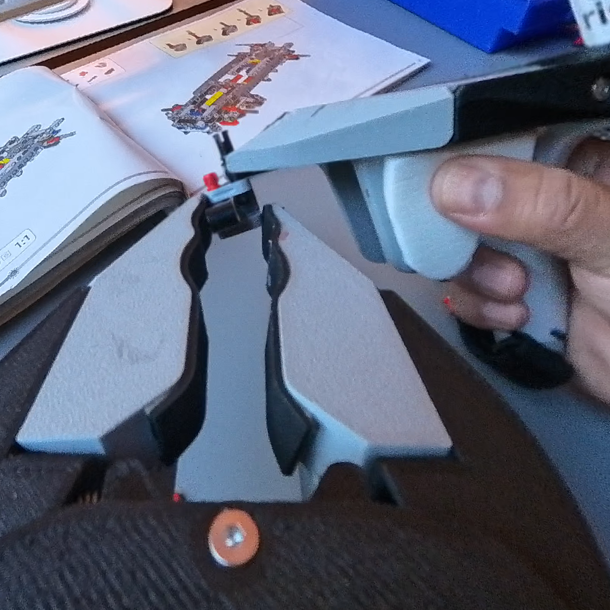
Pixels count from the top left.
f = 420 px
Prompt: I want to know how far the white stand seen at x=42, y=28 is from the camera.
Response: Approximately 33.4 cm.

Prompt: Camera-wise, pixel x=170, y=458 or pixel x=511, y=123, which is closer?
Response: Pretty sure it's pixel x=170, y=458.

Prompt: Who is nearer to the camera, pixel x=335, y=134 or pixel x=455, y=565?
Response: Pixel x=455, y=565 sits closer.

